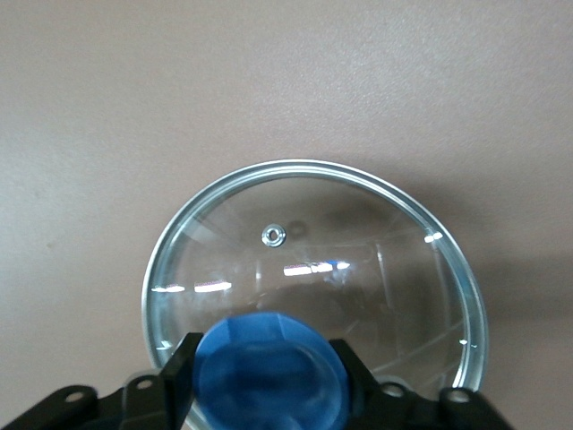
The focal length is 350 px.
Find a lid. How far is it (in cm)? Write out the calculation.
Pixel: (317, 242)
Endpoints: (153, 253), (478, 291)
Size in the image = sqrt((478 - 153)**2 + (291 - 253)**2) = 327 px
True size ~ 17.2 cm
Distance = focal length * true size / size in the image = 350 * 17.2 / 327 = 18.4 cm
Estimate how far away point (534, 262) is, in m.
0.169
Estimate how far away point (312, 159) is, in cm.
17.8
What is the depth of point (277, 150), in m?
0.183
